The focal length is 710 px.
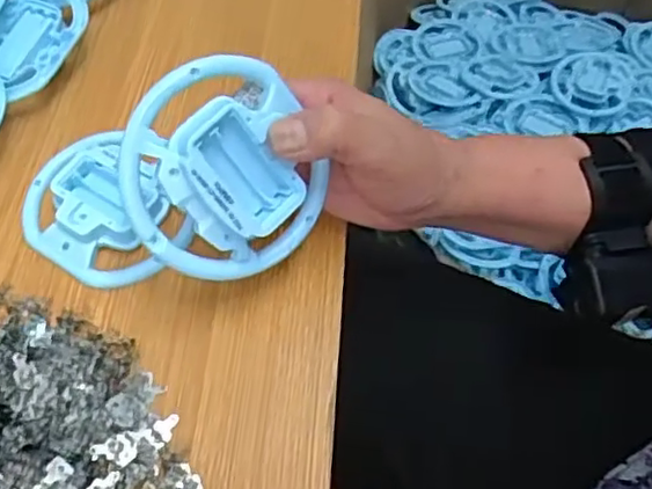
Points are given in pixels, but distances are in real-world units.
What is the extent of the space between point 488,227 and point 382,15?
86.4 centimetres

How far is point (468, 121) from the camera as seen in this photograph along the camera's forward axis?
97.1cm

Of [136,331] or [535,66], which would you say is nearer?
[136,331]

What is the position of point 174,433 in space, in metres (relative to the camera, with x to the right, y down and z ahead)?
(-0.074, 0.090, 0.342)

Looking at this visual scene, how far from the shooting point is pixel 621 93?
984 mm

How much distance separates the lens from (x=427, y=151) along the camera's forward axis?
350 mm

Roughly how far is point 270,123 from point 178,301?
0.121 meters

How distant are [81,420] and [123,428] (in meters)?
0.020

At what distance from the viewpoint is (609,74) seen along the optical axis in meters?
0.978

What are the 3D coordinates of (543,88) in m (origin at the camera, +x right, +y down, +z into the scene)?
(0.297, -0.220, 1.011)

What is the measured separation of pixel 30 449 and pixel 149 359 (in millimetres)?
71

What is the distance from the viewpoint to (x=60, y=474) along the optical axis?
31.8 centimetres

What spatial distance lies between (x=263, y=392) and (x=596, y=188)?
202mm

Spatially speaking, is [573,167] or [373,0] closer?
[573,167]

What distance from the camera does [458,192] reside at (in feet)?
1.200

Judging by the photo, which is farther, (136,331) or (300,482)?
(136,331)

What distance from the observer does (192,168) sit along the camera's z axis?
30.6cm

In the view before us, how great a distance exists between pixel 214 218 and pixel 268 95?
65 mm

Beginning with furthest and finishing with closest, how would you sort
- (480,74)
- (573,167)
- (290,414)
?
(480,74) > (573,167) > (290,414)

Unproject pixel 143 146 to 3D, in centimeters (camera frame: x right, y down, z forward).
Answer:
(-8.2, -4.4, 30.5)

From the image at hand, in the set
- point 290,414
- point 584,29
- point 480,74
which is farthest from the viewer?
point 584,29

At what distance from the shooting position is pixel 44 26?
1.456 feet

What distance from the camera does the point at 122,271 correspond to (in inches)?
14.99
